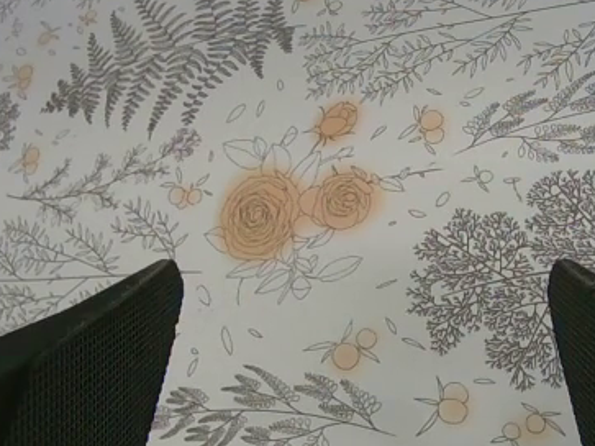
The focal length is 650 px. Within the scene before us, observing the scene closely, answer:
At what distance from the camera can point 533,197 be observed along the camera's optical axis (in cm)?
24.7

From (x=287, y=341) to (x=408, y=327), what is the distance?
5.3cm

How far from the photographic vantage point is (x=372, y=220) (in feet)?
0.898

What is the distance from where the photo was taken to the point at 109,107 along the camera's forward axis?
1.180 ft

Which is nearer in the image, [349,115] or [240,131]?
[349,115]

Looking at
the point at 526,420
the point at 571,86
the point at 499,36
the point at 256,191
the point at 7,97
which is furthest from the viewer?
the point at 7,97

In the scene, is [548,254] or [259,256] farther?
[259,256]

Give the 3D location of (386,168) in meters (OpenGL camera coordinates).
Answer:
(0.039, 0.024, -0.278)

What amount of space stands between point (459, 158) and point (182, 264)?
0.446ft

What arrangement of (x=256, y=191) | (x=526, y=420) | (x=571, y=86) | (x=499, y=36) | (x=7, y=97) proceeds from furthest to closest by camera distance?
(x=7, y=97)
(x=256, y=191)
(x=499, y=36)
(x=571, y=86)
(x=526, y=420)

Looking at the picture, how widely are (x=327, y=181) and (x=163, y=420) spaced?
4.92 inches

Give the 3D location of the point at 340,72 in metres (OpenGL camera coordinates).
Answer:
(0.020, 0.071, -0.303)

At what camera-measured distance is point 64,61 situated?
386mm

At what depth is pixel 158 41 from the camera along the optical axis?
1.181ft

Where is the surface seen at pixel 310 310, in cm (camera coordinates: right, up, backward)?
(0.6, -3.7, -27.3)

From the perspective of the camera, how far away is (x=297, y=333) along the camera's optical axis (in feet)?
0.894

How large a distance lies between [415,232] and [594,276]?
0.138 m

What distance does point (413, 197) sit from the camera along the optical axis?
0.269m

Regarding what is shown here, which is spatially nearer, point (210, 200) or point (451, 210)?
point (451, 210)

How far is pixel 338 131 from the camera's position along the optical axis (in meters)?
0.294

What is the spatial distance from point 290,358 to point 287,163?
0.089 meters

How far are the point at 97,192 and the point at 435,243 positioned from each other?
181mm

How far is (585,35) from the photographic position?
10.13 inches
